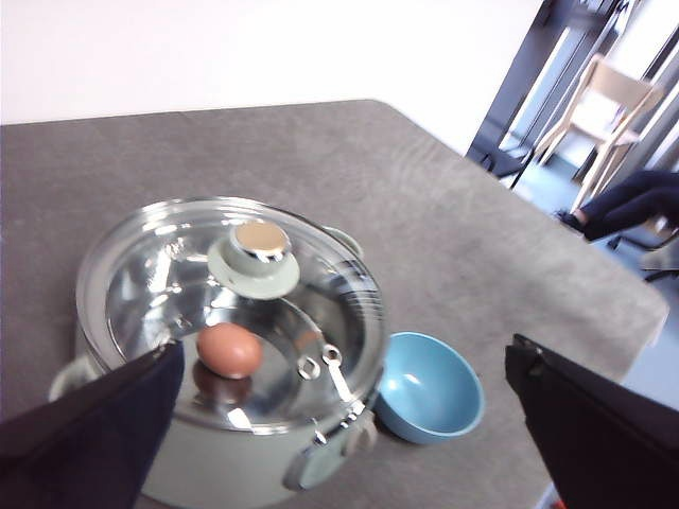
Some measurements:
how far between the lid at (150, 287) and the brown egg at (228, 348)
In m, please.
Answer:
0.084 meters
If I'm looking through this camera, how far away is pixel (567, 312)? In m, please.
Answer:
0.745 meters
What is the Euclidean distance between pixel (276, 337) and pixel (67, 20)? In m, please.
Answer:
0.536 meters
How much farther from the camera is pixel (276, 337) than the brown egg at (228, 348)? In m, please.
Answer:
0.076 meters
